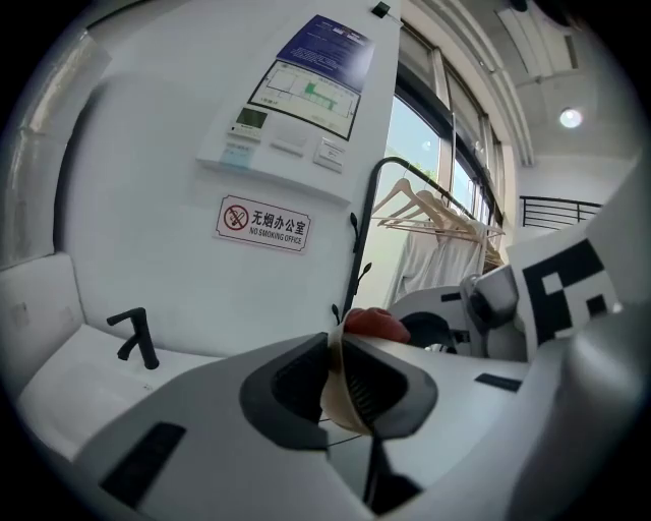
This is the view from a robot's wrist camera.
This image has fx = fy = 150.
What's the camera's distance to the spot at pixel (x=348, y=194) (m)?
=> 0.417
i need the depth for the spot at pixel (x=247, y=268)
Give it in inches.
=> 15.4
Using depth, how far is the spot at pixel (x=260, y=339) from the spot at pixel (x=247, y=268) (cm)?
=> 23.5
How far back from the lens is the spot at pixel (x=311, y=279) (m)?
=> 0.464
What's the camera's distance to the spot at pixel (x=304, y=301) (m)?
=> 0.467
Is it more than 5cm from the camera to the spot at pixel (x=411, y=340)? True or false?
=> True.
